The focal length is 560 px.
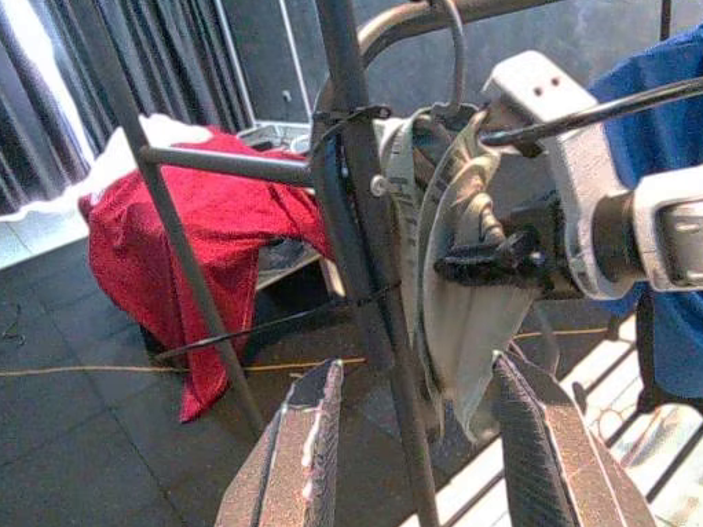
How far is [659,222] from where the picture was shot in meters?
0.28

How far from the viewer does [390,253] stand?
0.34 m

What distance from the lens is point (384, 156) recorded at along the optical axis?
378mm

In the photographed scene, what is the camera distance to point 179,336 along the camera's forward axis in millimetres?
1281

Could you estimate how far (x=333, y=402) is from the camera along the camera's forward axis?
9.8cm

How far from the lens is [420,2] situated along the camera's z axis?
0.34 metres

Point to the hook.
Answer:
(460,50)

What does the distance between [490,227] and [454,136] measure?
0.06 meters

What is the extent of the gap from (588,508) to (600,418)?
106.9cm

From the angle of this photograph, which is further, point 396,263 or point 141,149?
point 141,149

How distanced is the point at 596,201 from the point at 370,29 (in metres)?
0.16

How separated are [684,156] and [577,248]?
0.39 metres

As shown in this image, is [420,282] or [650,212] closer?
[650,212]

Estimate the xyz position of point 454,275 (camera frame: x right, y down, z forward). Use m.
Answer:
(0.069, 0.008, 0.365)

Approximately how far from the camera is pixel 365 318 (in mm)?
349

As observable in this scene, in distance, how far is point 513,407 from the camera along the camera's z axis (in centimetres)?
9.3

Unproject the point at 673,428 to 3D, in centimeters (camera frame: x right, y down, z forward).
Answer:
(59.6, 30.5, 98.7)

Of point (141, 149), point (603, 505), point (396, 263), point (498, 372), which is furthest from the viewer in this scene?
point (141, 149)
